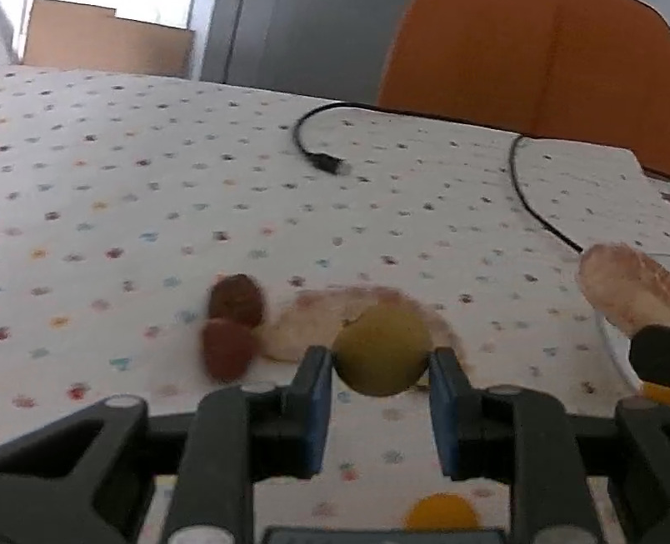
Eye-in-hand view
> how far the orange chair seen at (546, 76) from the red fruits seen at (231, 326)
Tell me briefly.
Roughly 64.1 centimetres.
> The orange chair seen at (546, 76) is it farther from camera than the point at (337, 62)? Reply YES or NO.
NO
> Tell me if the point at (148, 71) is beyond 60 centimetres from the camera. Reply YES or NO.
YES
> Tell me the distance between the point at (352, 82) and the small round yellow-green fruit seen at (381, 351). Tell me briefly.
About 166.4 centimetres apart.
> Estimate the distance from the camera to the red fruits seen at (231, 326). Tell me briefly.
Roughly 23.9 centimetres from the viewpoint.
